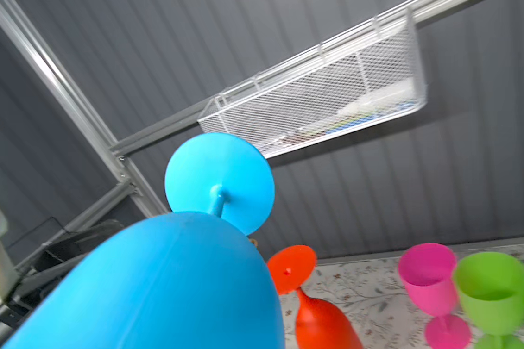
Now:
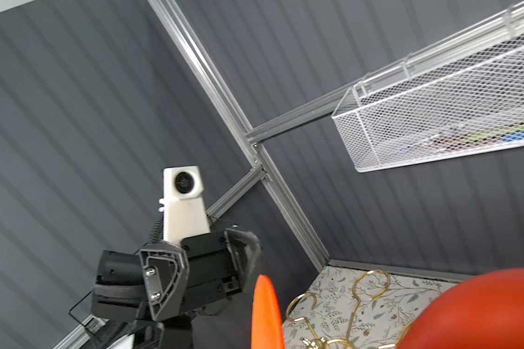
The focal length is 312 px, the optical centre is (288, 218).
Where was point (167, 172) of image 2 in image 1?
moved
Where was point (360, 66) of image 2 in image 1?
[220, 82]
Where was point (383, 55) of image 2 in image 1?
[238, 73]
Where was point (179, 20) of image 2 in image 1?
[22, 23]
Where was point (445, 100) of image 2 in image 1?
[286, 110]
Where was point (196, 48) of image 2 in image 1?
[46, 55]
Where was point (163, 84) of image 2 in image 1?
[3, 90]
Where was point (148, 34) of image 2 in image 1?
out of view
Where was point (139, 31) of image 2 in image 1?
out of view
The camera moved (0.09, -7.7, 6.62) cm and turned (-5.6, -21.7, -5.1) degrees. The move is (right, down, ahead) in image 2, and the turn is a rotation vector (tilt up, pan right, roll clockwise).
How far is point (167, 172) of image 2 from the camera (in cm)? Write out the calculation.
Same point in image 1: it moved, so can't triangulate
Depth ~ 31.8 cm
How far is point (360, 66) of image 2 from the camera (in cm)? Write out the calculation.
Same point in image 1: (220, 82)
Lens distortion: small, but non-square pixels can throw off triangulation
Depth ~ 58.0 cm
